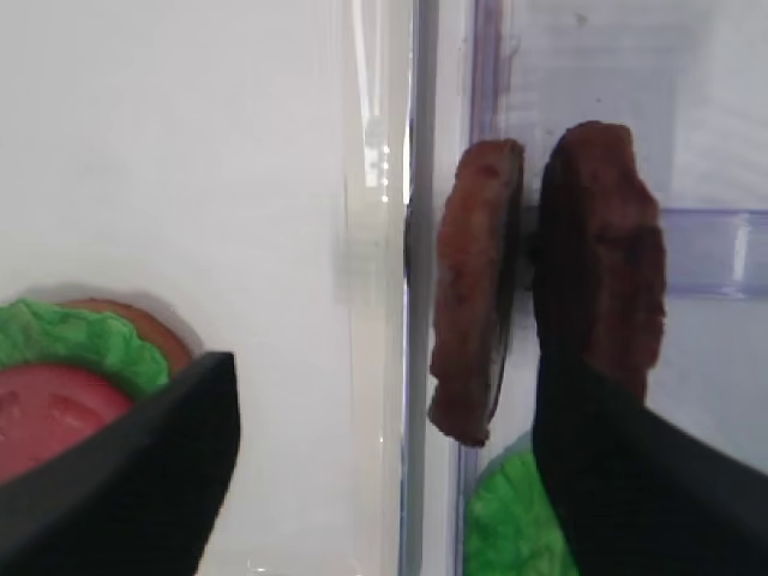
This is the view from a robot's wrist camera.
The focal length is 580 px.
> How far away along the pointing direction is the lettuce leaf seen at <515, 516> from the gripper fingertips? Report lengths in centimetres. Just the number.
8
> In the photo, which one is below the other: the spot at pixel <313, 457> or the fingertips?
the spot at pixel <313, 457>
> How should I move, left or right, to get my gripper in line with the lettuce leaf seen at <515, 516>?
right
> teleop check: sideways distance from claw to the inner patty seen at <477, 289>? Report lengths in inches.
right by 1
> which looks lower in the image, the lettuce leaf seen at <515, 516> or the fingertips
the lettuce leaf seen at <515, 516>
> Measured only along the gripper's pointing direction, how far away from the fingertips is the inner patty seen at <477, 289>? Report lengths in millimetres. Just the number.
26
